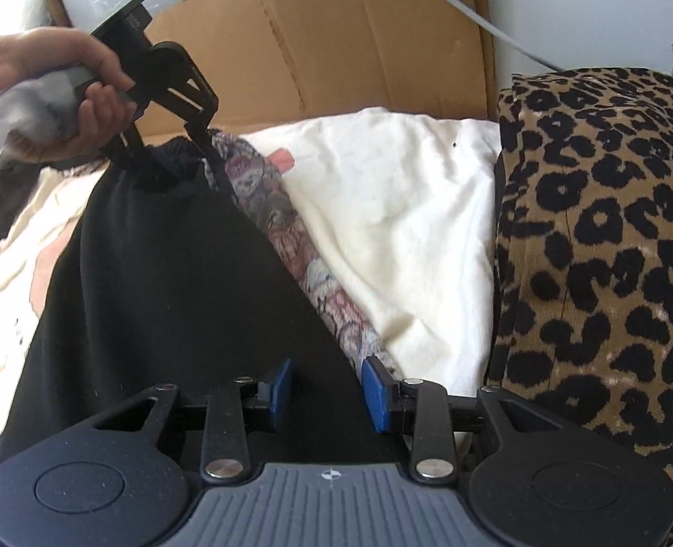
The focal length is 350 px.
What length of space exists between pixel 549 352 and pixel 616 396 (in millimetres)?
34

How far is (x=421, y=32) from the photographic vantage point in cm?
28.4

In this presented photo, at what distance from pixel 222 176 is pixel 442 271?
20.3 cm

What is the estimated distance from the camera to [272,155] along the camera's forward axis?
35.0 cm

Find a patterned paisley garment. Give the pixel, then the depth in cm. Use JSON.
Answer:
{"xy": [298, 243], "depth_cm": 24.1}

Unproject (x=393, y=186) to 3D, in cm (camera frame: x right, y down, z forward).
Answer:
(4.3, -6.5, 26.3)

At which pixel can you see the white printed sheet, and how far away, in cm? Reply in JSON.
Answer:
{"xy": [409, 224], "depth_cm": 23.6}

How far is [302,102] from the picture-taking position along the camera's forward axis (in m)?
0.413

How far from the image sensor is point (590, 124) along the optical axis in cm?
14.3

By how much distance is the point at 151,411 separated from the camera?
6.9 centimetres

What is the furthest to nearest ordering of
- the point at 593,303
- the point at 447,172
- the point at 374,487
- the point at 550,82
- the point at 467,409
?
the point at 447,172 → the point at 550,82 → the point at 593,303 → the point at 467,409 → the point at 374,487

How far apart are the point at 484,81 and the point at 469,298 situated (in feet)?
0.788

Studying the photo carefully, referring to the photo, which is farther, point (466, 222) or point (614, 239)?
point (466, 222)

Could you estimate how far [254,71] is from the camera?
0.406m

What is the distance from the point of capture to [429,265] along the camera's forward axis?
0.209 m

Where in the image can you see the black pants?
(154, 281)

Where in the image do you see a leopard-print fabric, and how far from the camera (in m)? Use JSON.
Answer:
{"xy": [616, 262], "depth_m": 0.108}

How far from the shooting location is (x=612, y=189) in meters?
0.121

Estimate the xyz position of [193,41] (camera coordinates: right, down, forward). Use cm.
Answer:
(-20.0, -33.1, 40.4)

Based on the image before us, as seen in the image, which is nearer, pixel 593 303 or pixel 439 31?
pixel 593 303

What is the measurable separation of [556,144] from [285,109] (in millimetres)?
365
